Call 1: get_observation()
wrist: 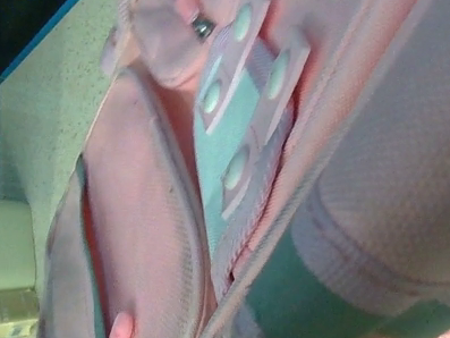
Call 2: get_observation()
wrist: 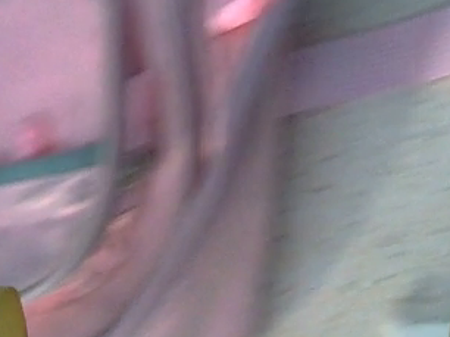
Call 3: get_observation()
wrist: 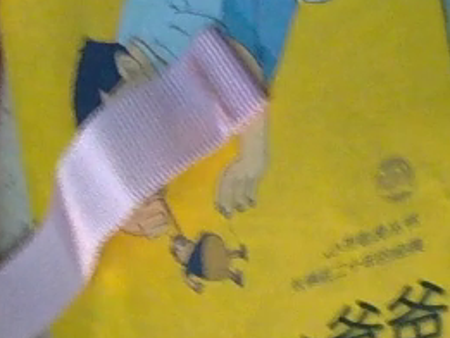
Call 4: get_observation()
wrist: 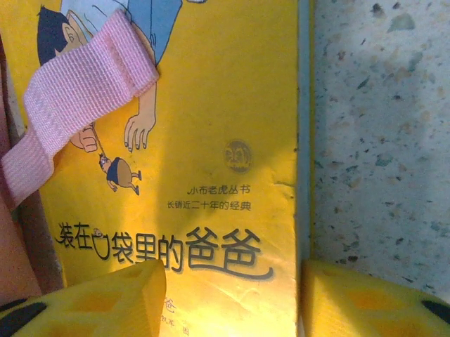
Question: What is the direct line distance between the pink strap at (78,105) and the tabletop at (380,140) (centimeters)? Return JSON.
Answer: {"estimate_cm": 9.9}

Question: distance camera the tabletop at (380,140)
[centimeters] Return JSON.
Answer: {"estimate_cm": 7.7}

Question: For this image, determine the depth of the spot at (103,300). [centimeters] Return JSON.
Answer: {"estimate_cm": 7.0}

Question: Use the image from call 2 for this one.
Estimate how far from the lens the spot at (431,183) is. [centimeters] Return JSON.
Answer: {"estimate_cm": 21.8}

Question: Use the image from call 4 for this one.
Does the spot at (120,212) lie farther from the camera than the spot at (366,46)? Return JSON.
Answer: {"estimate": true}

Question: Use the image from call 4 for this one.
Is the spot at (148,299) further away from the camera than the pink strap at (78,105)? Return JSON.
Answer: {"estimate": false}

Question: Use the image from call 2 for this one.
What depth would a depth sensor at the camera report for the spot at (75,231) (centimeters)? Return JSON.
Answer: {"estimate_cm": 21.3}

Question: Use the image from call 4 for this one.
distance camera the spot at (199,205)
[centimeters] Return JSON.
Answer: {"estimate_cm": 9.1}

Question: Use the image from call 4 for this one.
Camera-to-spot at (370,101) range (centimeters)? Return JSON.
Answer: {"estimate_cm": 7.6}

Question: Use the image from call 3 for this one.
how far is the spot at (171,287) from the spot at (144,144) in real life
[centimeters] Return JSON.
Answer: {"estimate_cm": 3.8}

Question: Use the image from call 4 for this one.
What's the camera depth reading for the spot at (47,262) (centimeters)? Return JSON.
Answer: {"estimate_cm": 17.6}

